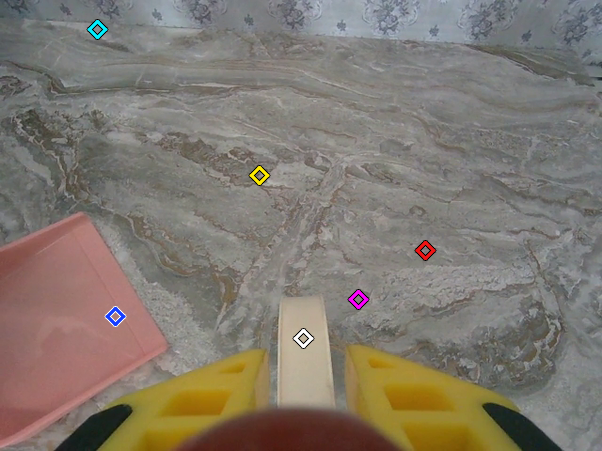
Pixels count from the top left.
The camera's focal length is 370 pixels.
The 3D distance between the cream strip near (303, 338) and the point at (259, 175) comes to 26.6 cm.
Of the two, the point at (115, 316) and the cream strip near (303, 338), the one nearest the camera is the cream strip near (303, 338).
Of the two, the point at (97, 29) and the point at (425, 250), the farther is the point at (97, 29).
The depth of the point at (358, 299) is 28.6 cm.
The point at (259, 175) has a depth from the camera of 34.7 cm.
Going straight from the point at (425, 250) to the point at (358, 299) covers 7.4 cm.
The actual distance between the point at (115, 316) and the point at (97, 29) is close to 38.9 cm.
